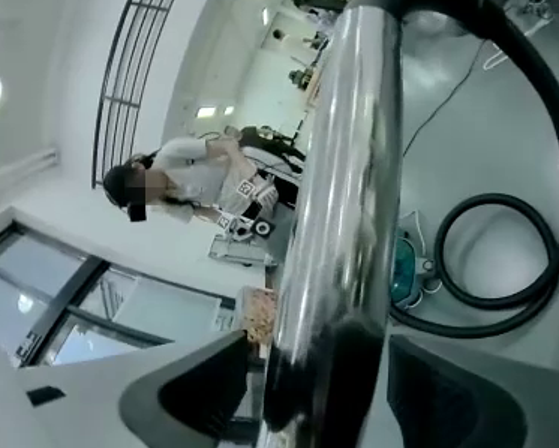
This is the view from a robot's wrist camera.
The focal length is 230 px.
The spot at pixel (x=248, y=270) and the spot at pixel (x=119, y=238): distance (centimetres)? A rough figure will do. 210 centimetres
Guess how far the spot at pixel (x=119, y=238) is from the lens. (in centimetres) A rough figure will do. 321 centimetres
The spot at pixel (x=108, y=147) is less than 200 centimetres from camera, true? no
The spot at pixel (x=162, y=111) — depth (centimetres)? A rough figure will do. 337 centimetres
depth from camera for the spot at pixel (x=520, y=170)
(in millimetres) 540 millimetres
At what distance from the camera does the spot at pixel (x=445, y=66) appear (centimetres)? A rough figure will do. 105 centimetres
